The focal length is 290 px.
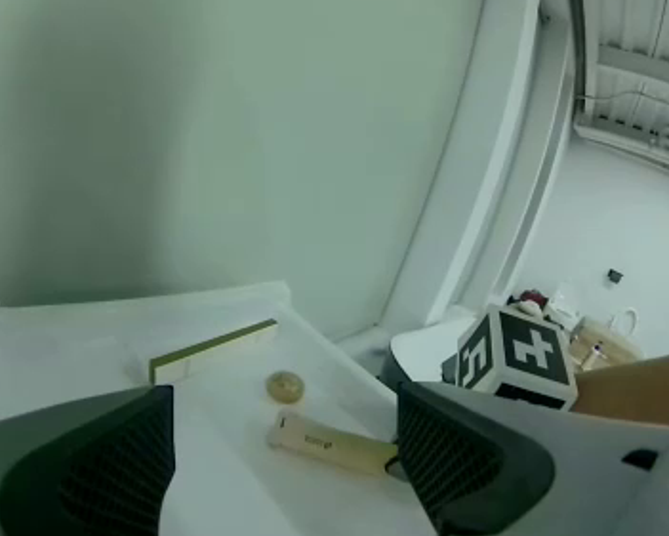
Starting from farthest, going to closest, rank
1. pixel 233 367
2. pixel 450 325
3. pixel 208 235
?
pixel 450 325 → pixel 208 235 → pixel 233 367

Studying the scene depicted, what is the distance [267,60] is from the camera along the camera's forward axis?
41.3 centimetres

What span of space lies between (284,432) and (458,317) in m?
1.55

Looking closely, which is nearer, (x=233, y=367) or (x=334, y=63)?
(x=233, y=367)

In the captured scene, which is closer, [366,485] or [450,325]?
[366,485]

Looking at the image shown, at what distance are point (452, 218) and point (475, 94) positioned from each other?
1.576 ft

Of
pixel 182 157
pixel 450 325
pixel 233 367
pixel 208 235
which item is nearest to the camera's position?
pixel 233 367

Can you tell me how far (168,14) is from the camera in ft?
0.89

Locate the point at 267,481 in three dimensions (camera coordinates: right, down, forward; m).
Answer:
(-0.057, 0.200, 0.232)

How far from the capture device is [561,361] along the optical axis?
0.17 metres

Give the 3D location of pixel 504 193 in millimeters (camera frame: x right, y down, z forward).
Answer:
(1116, -466, 1729)

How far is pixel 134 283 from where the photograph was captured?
41.9 cm

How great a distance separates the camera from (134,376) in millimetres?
260

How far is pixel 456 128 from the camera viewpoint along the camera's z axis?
99.2cm

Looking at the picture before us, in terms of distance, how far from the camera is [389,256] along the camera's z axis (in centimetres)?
105.9

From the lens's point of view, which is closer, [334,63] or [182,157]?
[182,157]

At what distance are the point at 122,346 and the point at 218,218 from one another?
0.928 feet

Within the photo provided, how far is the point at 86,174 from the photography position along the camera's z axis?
0.30 metres

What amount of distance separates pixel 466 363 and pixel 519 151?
196.5cm

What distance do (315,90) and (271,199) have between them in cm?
23.9

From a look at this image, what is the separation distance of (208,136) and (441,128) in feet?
2.76

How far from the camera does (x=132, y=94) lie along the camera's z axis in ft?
0.97

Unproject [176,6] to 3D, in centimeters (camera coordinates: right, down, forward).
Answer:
(-21.4, -36.7, 27.3)
